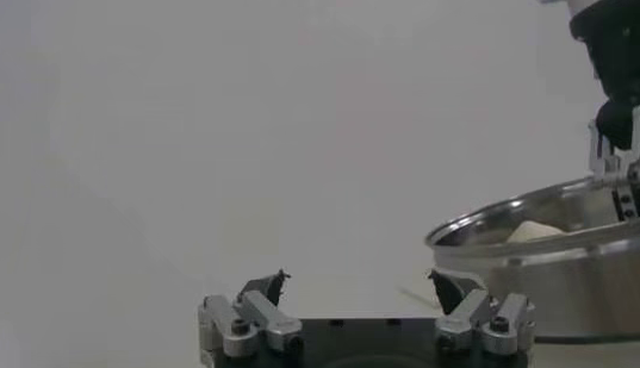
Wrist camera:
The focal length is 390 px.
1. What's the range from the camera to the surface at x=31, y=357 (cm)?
Close to 56.7 cm.
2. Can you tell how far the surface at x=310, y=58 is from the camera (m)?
About 0.662 m from the camera.
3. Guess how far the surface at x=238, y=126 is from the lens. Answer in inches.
Close to 24.9 in.
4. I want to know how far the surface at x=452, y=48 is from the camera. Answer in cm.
The camera is 71.5 cm from the surface at x=452, y=48.
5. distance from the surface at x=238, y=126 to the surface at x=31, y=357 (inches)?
It's about 17.6 in.
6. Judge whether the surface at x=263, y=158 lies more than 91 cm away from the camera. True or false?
false
